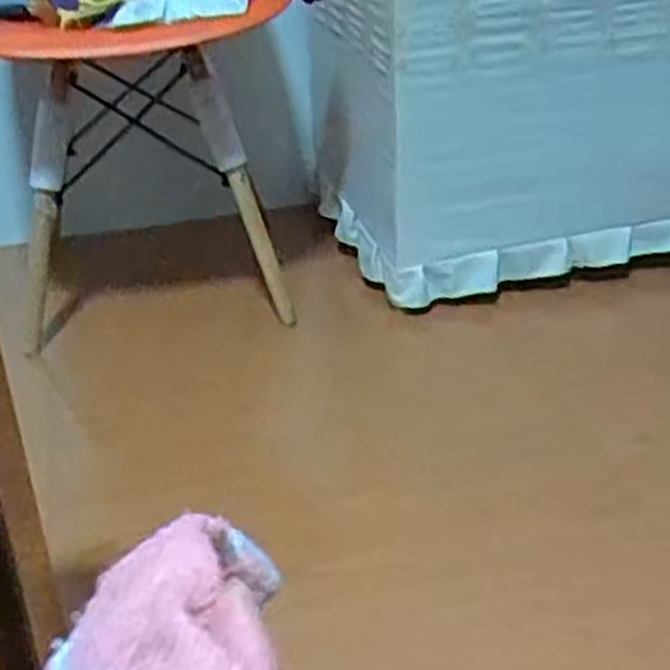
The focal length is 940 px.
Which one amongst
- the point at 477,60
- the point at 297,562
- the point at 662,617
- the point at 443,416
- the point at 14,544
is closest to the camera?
the point at 14,544

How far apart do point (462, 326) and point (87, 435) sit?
52.9 centimetres

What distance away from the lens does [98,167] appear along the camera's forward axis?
144.4cm

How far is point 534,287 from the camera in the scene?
134.4 centimetres

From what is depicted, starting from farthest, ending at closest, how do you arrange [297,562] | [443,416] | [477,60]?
1. [477,60]
2. [443,416]
3. [297,562]

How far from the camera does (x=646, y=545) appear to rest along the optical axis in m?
0.909

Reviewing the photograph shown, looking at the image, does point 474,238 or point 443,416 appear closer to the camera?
point 443,416

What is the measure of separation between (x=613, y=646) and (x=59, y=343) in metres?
0.857

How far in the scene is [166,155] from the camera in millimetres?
1349

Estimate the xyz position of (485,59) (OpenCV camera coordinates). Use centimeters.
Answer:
(20.0, -36.7, 123.5)

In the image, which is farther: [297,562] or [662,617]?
[297,562]

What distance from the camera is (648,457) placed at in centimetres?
102.7

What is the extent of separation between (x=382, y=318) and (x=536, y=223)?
25.5 centimetres

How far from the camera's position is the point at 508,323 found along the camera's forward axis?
1300 mm

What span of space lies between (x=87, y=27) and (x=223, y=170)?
11.66 inches

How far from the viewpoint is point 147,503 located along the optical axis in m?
1.029

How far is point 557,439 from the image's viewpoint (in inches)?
41.09

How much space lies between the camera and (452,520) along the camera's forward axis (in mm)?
970

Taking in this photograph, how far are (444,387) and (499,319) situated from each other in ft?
0.669

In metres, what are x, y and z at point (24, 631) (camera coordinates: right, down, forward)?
(-0.196, 0.187, 0.598)

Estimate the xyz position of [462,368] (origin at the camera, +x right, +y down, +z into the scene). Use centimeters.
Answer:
(15.9, 4.1, 118.1)

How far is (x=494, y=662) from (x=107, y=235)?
103.9 centimetres
